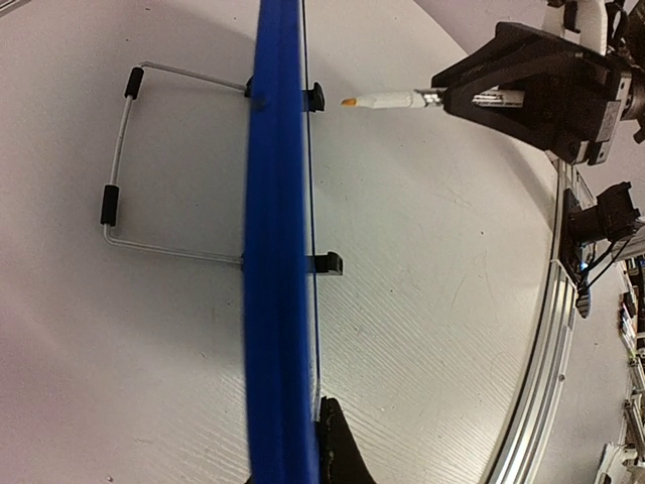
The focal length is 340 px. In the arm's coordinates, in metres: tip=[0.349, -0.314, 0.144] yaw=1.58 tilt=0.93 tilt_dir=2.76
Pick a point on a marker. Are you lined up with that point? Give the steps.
Marker: at (419, 98)
Going straight down, the gripper lands at: (220, 383)
Offset right in the picture ~ 0.053 m
Offset up in the picture ~ 0.136 m
Picture right, in the arm's axes = (cos(yaw), sin(yaw)) = (cos(1.58), sin(1.58)) = (-0.009, 1.000)
Picture up, in the arm's axes = (-sin(yaw), cos(yaw)) = (-1.000, -0.009)
Move = offset right * picture right + offset up * picture up = 0.053 * (-0.009, 1.000) + 0.136 * (-1.000, -0.009) = (-0.136, 0.052) m
New position = tip + move = (0.349, -0.314) + (-0.136, 0.052) = (0.213, -0.262) m
Distance to move = sqrt((-0.136)**2 + 0.052**2) = 0.146 m
Lined up (within 0.02 m)? 0.146 >= 0.02, so no
